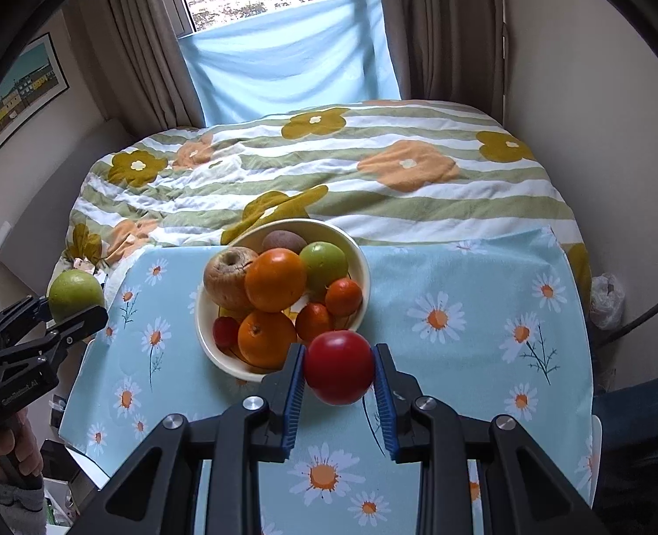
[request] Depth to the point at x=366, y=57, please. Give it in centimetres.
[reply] about 108 cm
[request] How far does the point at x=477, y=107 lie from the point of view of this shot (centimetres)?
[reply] about 102 cm
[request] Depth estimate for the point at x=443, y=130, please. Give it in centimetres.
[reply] about 81 cm
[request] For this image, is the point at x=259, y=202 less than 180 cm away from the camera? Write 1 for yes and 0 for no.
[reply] 1
